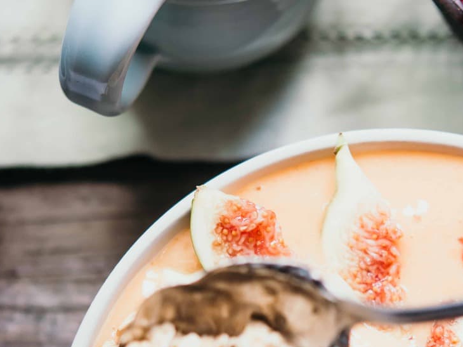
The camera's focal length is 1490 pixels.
(1) gripper aperture needed for the fig slice located at (x=362, y=236)? Tell me briefly.
Solution: Width-wise, the fig slice located at (x=362, y=236) comes in at 0.021 m.
